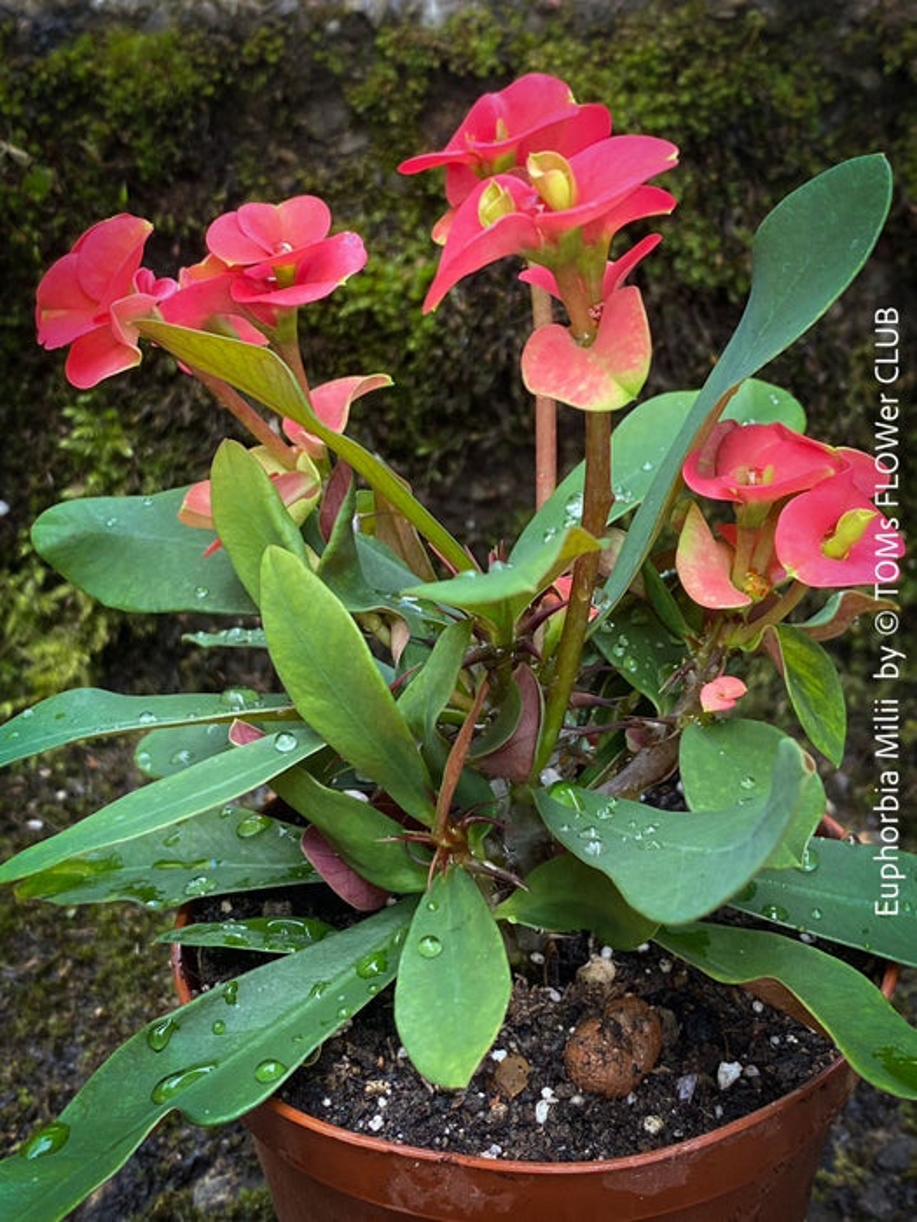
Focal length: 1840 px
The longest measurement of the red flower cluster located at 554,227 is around 2 inches.
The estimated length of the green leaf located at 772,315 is 3 inches.
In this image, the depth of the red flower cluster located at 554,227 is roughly 10 inches.
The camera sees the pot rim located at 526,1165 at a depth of 11 inches.
